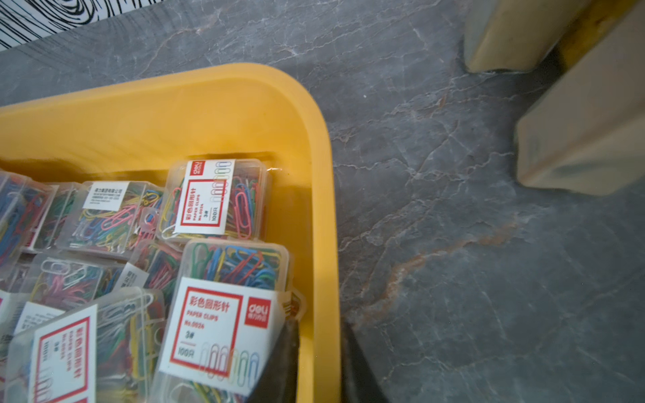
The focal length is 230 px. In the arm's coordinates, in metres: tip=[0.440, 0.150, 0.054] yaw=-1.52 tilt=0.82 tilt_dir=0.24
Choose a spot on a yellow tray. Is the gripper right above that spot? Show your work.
Yellow tray: at (321, 209)
Going straight down, the gripper lands at: (331, 317)
Gap right in the picture ≈ 0.008 m (measured in the arm's xy plane; from this camera angle, the point appears left of the landing spot)
Gap up in the picture ≈ 0.040 m
Picture right, in the arm's axes = (cos(yaw), sin(yaw)) = (cos(-1.52), sin(-1.52)) = (0.051, -0.999)
Picture up, in the arm's axes = (-sin(yaw), cos(yaw)) = (0.999, 0.051)
Move = gap right * picture right + gap up * picture up = 0.008 * (0.051, -0.999) + 0.040 * (0.999, 0.051) = (0.040, -0.006) m
New position = tip + move = (0.440, 0.150) + (0.040, -0.006) = (0.480, 0.144) m
Length of the move = sqrt(0.040^2 + (-0.006)^2) = 0.040 m
Lined up (within 0.02 m)? 0.040 >= 0.02, so no
